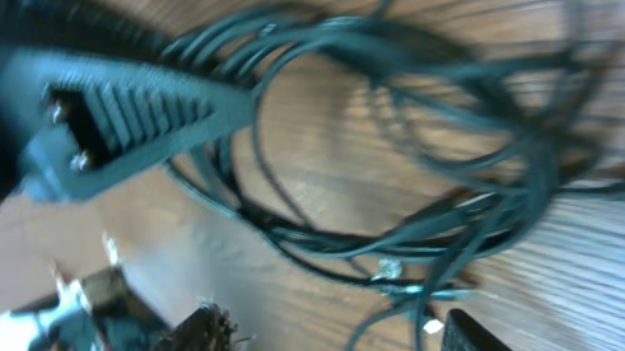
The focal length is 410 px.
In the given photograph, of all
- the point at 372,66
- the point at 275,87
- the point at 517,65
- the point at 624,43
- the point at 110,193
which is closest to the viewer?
the point at 624,43

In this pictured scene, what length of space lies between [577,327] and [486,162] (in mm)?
72

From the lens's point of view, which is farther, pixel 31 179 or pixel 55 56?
pixel 31 179

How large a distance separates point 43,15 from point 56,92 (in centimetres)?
2.4

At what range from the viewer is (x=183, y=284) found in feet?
1.85

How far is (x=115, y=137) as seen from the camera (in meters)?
0.15

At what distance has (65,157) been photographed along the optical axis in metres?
0.14

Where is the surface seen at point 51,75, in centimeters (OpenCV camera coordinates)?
(-7.7, -3.0, 12.7)

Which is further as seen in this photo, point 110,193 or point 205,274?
point 110,193

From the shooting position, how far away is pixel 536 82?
0.13m

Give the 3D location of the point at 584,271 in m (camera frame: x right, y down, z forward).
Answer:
(0.098, 0.035, 0.141)

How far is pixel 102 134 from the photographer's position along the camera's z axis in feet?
0.49

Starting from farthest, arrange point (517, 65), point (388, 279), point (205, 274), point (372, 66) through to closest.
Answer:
point (205, 274) → point (388, 279) → point (372, 66) → point (517, 65)

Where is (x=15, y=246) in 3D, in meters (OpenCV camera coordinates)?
(-0.547, 0.131, 0.796)

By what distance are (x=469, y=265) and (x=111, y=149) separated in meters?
0.15

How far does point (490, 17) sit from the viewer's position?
13.5cm

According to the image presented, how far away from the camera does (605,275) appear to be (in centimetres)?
13.6

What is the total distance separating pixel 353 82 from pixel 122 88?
0.326ft

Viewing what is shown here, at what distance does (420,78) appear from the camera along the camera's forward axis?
0.541ft

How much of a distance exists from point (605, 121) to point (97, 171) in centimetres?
16.9

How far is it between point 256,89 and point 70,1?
6.7 centimetres

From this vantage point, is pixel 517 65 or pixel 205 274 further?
pixel 205 274

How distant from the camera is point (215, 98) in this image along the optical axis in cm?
14.4
